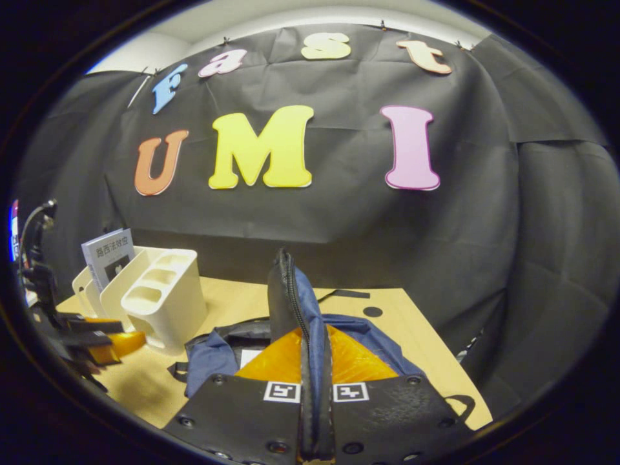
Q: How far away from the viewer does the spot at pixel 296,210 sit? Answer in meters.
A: Around 0.613 metres
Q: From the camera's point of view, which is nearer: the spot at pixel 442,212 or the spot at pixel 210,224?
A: The spot at pixel 442,212
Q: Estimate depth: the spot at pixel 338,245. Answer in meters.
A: Around 0.614 metres
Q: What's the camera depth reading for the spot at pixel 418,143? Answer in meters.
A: Around 0.502 metres
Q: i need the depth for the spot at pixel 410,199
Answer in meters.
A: Around 0.547 metres
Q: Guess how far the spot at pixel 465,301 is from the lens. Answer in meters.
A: Around 0.556 metres
